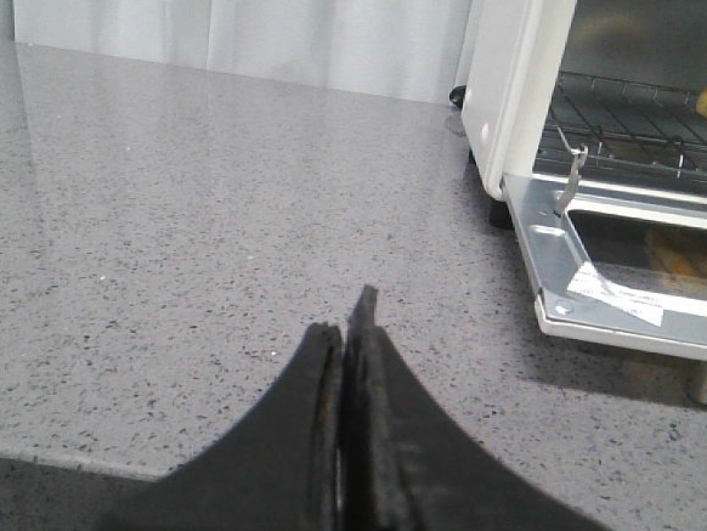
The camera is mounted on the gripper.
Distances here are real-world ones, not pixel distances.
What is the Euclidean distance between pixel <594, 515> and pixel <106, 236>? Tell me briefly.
Roughly 0.269 metres.

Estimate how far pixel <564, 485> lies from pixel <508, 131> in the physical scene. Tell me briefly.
0.217 metres or so.

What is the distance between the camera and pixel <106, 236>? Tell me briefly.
Approximately 0.330 metres.

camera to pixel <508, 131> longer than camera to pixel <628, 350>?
Yep

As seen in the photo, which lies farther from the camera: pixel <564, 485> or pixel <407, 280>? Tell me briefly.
pixel <407, 280>

